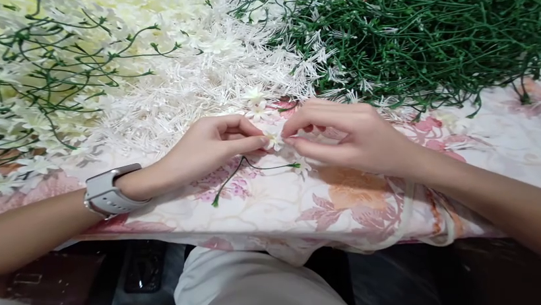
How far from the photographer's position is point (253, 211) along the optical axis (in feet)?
0.731

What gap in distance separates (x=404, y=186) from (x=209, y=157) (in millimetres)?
202

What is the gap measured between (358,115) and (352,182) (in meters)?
0.112

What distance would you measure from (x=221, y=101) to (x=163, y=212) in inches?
6.68

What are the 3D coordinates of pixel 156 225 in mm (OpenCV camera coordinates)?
(-114, 94, 213)

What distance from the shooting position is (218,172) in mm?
233

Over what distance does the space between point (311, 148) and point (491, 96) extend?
28.5 cm

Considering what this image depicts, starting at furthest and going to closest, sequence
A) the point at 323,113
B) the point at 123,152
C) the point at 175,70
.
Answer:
1. the point at 123,152
2. the point at 175,70
3. the point at 323,113

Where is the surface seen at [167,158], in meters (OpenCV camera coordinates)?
(-0.090, 0.007, 0.175)

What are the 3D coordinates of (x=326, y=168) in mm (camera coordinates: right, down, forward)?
(59, 20, 239)

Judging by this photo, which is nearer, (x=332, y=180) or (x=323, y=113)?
(x=323, y=113)

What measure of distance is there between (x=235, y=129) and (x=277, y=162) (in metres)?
0.068

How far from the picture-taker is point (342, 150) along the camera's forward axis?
0.571 feet

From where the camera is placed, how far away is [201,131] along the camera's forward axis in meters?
0.181

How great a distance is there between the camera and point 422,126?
26.1cm

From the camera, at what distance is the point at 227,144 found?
0.595 ft

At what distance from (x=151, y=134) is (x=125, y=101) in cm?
5.6

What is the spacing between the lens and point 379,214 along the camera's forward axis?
0.230 m

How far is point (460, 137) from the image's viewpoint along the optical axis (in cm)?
26.4

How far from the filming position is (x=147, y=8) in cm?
22.9

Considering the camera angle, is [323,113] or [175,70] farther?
[175,70]

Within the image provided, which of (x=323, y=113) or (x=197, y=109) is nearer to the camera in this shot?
(x=323, y=113)

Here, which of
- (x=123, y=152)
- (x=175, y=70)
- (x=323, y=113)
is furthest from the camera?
(x=123, y=152)
